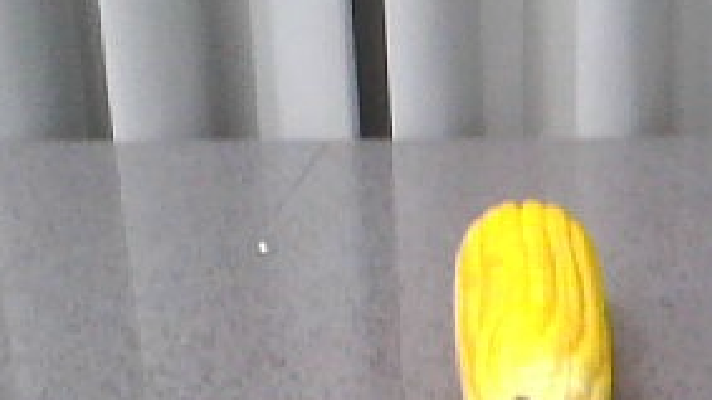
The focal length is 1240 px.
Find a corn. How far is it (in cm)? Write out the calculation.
Pixel: (529, 283)
Edges: (456, 345), (608, 326)
Size in the image = sqrt((608 - 456)^2 + (345 - 326)^2) = 153 px
Real size: about 4.6 cm
Depth = focal length * real size / size in the image = 1240 * 4.6 / 153 = 37.3 cm
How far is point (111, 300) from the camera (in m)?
0.507
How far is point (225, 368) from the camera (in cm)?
43.9
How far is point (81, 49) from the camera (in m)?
0.784
